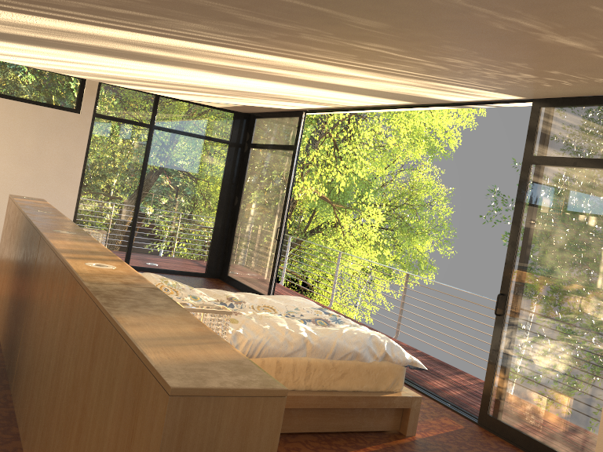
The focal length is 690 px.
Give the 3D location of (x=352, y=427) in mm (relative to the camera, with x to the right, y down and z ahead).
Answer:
(336, 1304, 4572)

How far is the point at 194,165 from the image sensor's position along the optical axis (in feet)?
33.2

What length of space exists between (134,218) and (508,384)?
631cm

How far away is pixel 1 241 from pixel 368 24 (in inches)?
214

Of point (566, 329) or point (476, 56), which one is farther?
point (566, 329)

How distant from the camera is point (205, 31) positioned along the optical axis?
8.68 ft

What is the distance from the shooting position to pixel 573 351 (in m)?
4.45

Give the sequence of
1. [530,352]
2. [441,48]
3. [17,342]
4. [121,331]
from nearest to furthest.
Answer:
[121,331]
[441,48]
[17,342]
[530,352]

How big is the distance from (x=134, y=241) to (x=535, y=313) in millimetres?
6455

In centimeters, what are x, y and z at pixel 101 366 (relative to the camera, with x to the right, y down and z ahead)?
(-65, 46, 237)

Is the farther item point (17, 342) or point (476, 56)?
point (17, 342)

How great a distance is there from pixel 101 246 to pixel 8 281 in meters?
1.90

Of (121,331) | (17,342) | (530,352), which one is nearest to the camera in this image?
(121,331)

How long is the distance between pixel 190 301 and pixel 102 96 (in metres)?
5.75

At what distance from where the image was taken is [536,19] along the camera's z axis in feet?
6.63

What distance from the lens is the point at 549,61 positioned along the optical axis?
9.67ft

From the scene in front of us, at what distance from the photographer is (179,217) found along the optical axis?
398 inches

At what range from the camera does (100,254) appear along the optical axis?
3.77 meters

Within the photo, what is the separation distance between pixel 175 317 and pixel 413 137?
17.0 meters

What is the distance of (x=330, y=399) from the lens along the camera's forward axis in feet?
14.4

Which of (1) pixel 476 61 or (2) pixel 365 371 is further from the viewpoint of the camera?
(2) pixel 365 371

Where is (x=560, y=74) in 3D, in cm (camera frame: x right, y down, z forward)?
(133, -77, 342)

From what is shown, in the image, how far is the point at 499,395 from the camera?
197 inches
